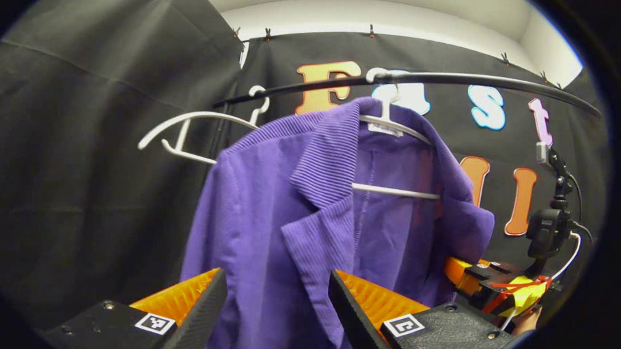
<question>Camera distance of the surface at (320, 139)?
(a) 17 inches
(b) 59 inches
(c) 9 inches
(d) 31 inches</question>
<answer>(c)</answer>
<question>Camera distance of the surface at (209, 110)?
(a) 60 inches
(b) 31 inches</question>
<answer>(b)</answer>
<question>Camera distance of the black rail at (411, 79)?
(a) 22 inches
(b) 10 inches</question>
<answer>(b)</answer>
<question>Camera distance of the surface at (197, 163)?
(a) 58 inches
(b) 8 inches
(c) 15 inches
(d) 29 inches</question>
<answer>(d)</answer>
<question>Camera distance of the surface at (331, 103)?
(a) 17 inches
(b) 30 inches</question>
<answer>(b)</answer>
<question>Camera distance of the surface at (317, 244)?
(a) 2 inches
(b) 8 inches
(c) 4 inches
(d) 1 inch</question>
<answer>(b)</answer>
